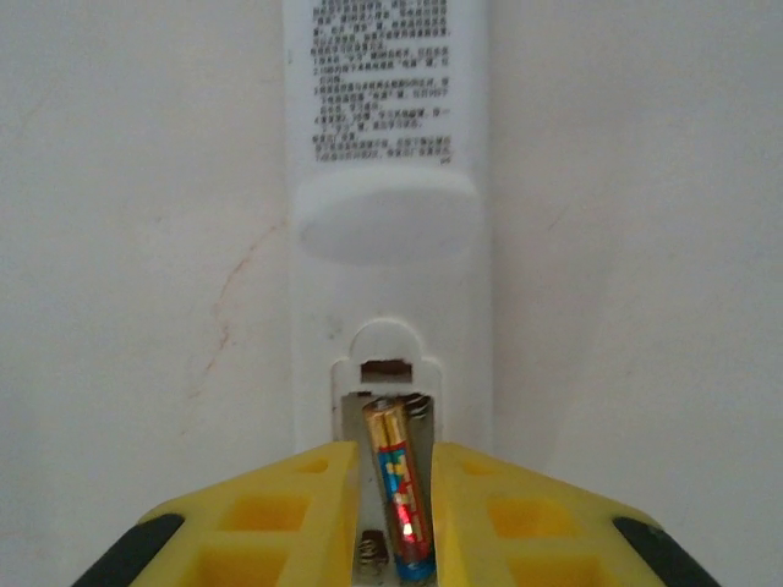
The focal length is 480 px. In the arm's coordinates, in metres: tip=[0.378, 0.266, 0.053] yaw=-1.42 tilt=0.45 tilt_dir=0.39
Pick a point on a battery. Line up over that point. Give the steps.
Battery: pixel (399, 488)
Spot straight below the gripper: (402, 441)
Offset right in the picture ≈ 0.000 m
Offset up in the picture ≈ -0.010 m
Picture right, in the arm's axes = (cos(yaw), sin(yaw)) = (cos(-1.42), sin(-1.42)) = (0.150, -0.989)
Picture up, in the arm's axes = (-sin(yaw), cos(yaw)) = (0.989, 0.150)
Move = offset right × picture right + offset up × picture up = 0.000 × (0.150, -0.989) + (-0.010) × (0.989, 0.150) = (-0.010, -0.002) m
Goal = tip + move = (0.378, 0.266) + (-0.010, -0.002) = (0.368, 0.264) m
Length of the move = √((-0.010)² + (-0.002)²) = 0.010 m
Lined up before the move (within 0.02 m)? 0.010 < 0.02, so yes
